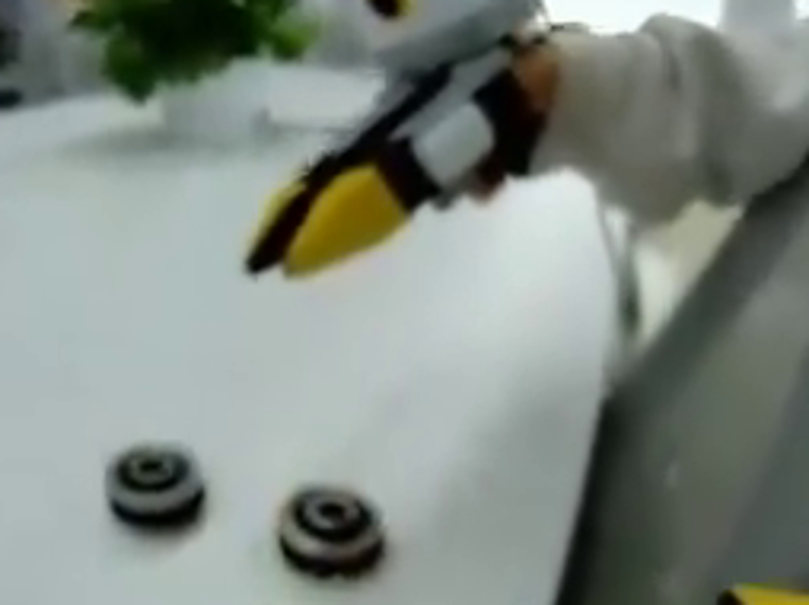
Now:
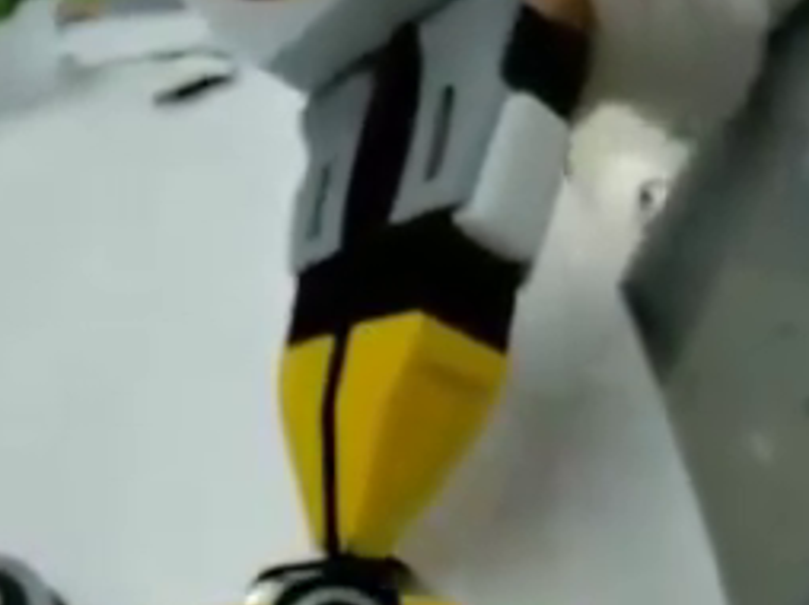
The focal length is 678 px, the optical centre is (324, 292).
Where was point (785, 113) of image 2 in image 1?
[735, 294]
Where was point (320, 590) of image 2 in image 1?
[329, 495]
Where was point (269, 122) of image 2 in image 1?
hidden
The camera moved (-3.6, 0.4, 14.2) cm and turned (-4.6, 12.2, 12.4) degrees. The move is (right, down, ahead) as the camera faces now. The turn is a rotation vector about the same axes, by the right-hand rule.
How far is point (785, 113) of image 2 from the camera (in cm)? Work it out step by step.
Same point in image 1: (735, 294)
Lens distortion: too large to triangulate
Estimated depth ≈ 21.3 cm
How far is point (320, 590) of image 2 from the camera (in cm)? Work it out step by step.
Same point in image 1: (329, 495)
Lens distortion: too large to triangulate
Estimated depth ≈ 12.8 cm
